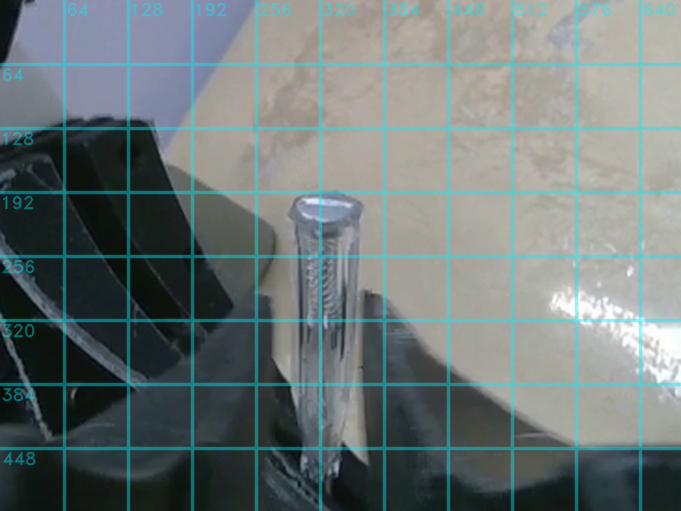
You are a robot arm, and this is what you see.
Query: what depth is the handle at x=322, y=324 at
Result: It's about 0.138 m away.
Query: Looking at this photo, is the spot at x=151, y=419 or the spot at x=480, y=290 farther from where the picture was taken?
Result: The spot at x=480, y=290, by depth.
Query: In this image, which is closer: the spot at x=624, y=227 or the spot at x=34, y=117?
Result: Should be the spot at x=34, y=117.
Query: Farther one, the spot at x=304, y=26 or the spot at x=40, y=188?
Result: It's the spot at x=304, y=26.
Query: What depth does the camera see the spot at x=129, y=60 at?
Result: That's 0.679 m.
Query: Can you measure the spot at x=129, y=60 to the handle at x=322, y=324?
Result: The distance is about 0.609 m.
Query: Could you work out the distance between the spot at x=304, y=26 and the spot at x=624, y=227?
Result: My estimate is 0.362 m.
